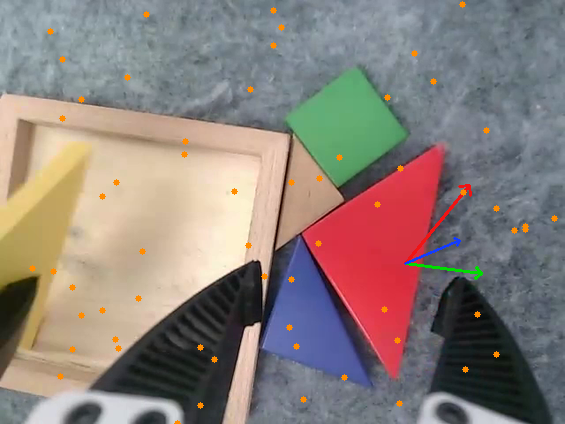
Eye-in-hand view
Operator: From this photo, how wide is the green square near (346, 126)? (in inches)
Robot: 1.4
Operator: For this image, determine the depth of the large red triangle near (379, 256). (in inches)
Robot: 6.2
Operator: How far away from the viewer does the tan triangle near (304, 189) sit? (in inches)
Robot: 6.5
